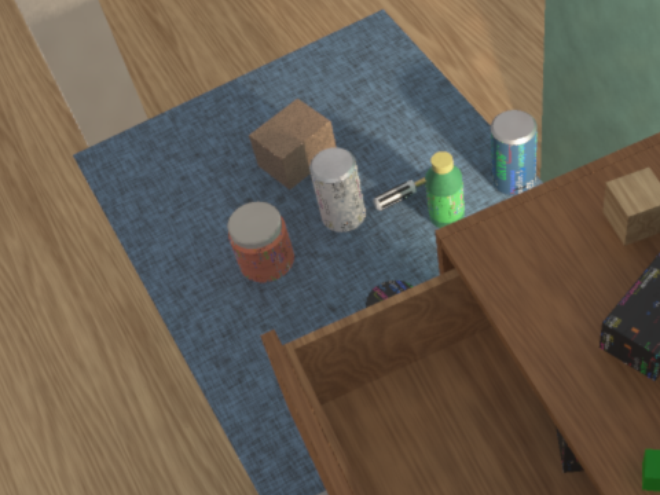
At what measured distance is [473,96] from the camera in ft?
8.964

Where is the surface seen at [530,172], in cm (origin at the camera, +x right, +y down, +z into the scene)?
(29.3, -11.0, 151.1)

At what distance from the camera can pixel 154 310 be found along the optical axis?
2.471 meters

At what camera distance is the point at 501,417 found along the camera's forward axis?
2.843ft

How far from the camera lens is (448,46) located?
286.0 cm

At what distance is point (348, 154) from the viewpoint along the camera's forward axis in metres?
1.480

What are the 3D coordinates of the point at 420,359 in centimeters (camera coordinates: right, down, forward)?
(7.9, 9.9, 91.1)

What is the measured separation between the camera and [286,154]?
156.5cm

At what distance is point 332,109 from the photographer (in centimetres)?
170.9

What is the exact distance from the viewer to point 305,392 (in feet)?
2.610

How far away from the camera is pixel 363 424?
0.883m

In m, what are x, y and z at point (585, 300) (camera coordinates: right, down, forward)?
(0.190, 0.039, 0.765)
